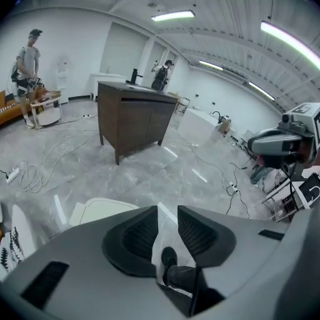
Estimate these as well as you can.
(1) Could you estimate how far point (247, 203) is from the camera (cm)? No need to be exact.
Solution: 111
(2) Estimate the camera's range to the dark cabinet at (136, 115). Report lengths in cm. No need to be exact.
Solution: 77
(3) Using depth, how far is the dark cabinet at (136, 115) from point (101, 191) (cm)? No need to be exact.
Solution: 74
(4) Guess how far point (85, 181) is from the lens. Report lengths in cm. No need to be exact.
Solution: 77
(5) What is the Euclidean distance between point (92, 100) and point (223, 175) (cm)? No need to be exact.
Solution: 381
